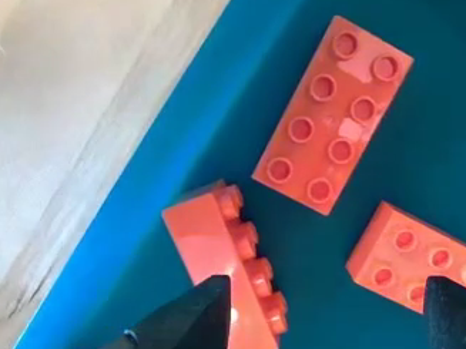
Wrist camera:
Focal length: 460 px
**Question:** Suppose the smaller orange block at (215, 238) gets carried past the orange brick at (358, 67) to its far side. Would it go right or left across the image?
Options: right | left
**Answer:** right

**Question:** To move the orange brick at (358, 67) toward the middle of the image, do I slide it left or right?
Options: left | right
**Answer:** left

